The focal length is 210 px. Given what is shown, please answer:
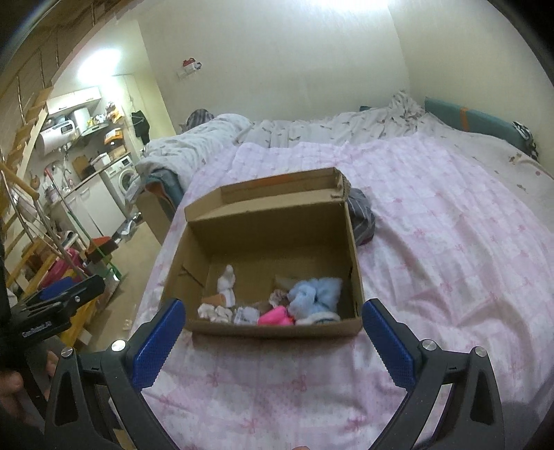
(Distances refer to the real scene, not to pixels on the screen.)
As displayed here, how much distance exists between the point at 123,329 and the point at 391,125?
6.885ft

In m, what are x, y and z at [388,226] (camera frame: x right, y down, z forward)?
(0.235, -0.028, 0.397)

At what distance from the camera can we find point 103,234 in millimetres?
1993

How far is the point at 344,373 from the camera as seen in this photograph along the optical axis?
22.0 centimetres

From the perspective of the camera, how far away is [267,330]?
0.24 meters

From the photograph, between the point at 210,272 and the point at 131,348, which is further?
the point at 210,272

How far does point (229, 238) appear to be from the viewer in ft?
1.31

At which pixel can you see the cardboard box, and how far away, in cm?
(274, 222), 35.7 cm

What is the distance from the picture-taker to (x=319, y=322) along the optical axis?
0.27 meters

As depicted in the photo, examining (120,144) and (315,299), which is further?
(120,144)

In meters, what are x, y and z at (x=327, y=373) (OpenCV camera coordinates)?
(0.066, 0.170, 0.228)

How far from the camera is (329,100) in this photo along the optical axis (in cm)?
138.4

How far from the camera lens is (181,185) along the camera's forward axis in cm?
66.0

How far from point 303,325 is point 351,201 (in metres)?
0.27

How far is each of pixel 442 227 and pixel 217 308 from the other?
465mm

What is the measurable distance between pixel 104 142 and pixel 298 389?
141.21 inches

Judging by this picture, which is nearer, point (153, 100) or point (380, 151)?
point (380, 151)

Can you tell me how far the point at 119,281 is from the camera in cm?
130.6
